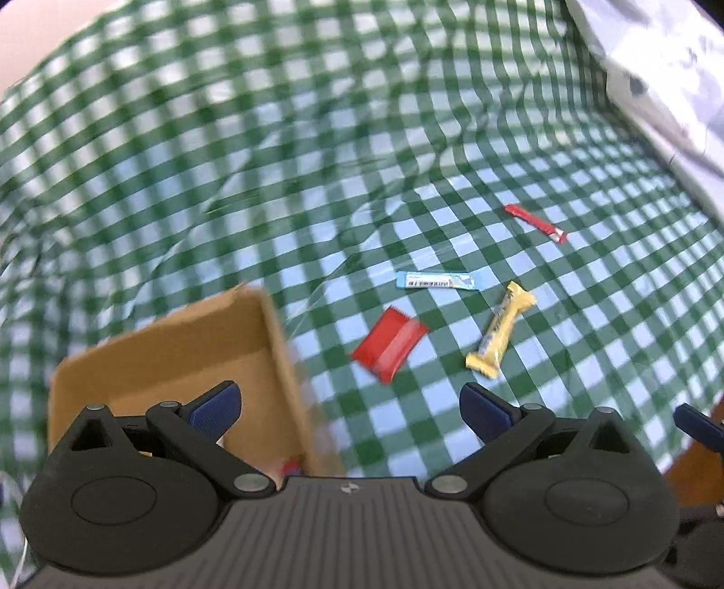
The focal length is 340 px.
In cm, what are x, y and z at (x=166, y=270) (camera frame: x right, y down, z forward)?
(-26.9, -4.6, 43.5)

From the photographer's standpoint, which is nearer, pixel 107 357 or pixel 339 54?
pixel 107 357

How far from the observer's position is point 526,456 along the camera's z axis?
7.0 cm

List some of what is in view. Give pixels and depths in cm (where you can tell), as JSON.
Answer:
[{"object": "brown cardboard box", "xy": [190, 358], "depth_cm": 32.8}, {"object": "thin red stick", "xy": [535, 223], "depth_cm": 42.5}, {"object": "red packet", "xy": [390, 343], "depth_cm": 36.6}, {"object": "light blue stick", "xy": [435, 280], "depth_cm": 40.4}, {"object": "yellow bar", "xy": [500, 335], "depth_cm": 33.4}, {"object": "crumpled white printed sheet", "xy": [656, 86]}]

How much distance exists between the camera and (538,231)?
0.42 metres

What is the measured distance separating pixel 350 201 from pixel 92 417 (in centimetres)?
44.3

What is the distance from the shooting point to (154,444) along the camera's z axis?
0.08m

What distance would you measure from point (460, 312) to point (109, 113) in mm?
563

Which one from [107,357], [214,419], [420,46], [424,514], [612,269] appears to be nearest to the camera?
[424,514]

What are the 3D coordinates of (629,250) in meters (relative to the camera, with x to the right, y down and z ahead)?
(0.422, -0.079, 0.380)

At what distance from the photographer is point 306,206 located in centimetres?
47.0

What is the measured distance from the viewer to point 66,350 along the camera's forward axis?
1.246ft

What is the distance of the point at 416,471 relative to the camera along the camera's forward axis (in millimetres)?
292

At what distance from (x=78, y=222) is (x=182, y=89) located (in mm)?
270

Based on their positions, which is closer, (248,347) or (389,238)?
(248,347)

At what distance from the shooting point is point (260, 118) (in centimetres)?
42.3

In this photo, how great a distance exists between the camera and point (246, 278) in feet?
1.47

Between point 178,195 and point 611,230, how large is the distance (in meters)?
0.67
